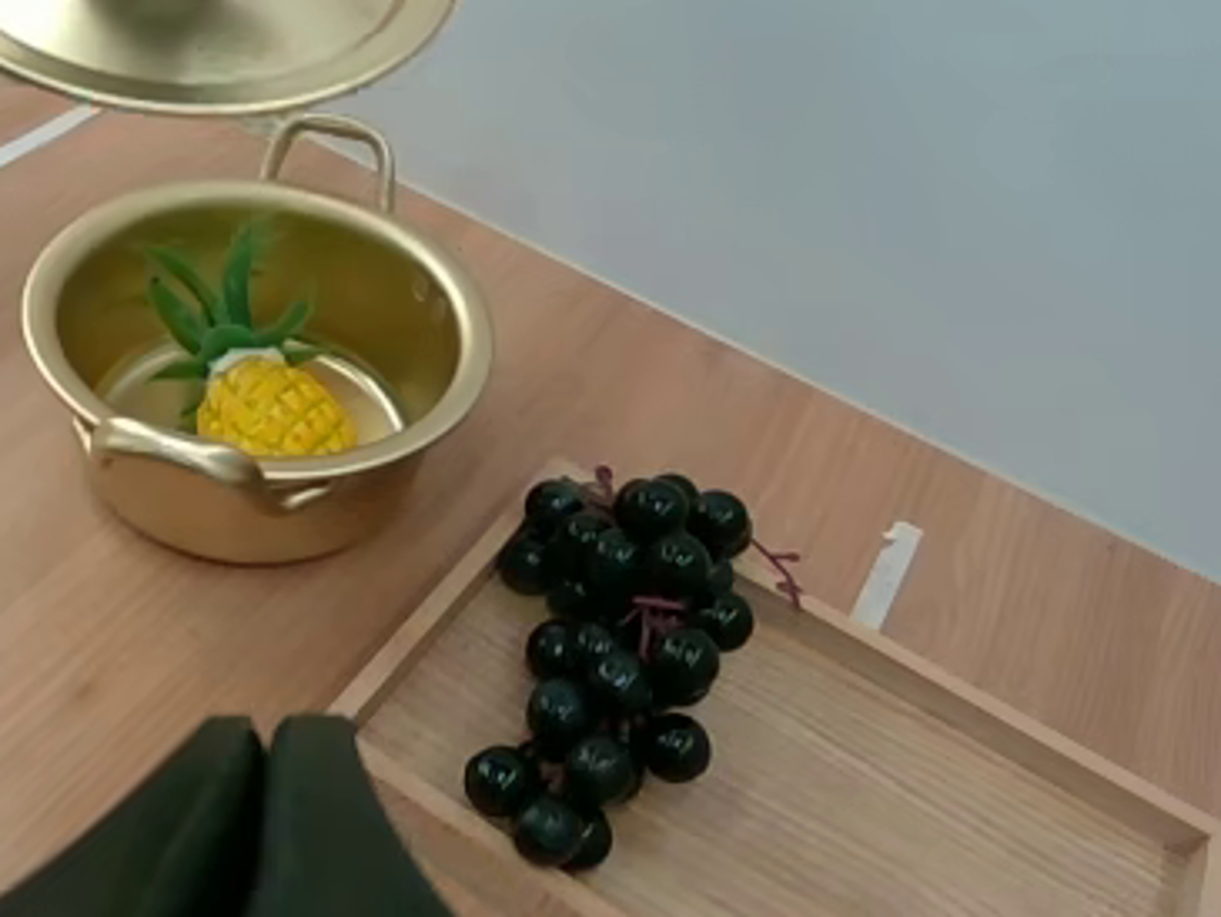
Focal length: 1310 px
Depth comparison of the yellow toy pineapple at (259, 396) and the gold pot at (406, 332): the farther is the gold pot.
